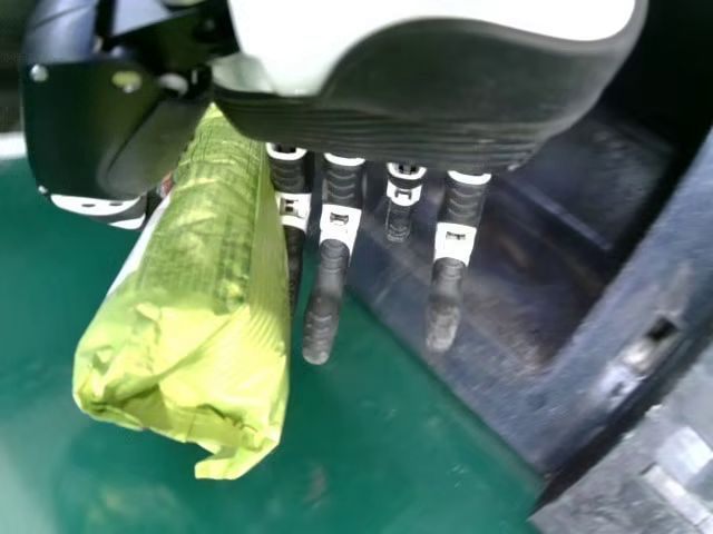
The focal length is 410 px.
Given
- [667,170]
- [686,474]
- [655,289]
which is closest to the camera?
[686,474]

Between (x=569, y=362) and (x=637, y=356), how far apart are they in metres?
0.030

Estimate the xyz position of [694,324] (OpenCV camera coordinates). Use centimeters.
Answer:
(12.0, 3.1, 11.9)

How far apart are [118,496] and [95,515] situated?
10 millimetres

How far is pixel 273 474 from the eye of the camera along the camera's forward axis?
124mm

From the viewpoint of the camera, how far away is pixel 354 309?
230 mm

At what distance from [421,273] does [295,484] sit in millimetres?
121

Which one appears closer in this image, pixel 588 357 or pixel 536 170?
pixel 588 357

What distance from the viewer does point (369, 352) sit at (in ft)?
0.680

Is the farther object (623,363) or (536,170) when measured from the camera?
(536,170)

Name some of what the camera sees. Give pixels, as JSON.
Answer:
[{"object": "packet", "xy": [184, 335]}]

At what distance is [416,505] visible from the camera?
0.135 m

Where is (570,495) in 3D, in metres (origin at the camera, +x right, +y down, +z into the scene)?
(0.074, 0.095, 0.121)

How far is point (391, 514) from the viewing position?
0.128 m

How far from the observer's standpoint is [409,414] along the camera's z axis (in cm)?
17.9

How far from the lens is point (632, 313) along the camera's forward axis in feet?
0.453

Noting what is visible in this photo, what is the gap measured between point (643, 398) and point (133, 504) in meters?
0.175

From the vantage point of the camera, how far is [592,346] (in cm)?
14.9
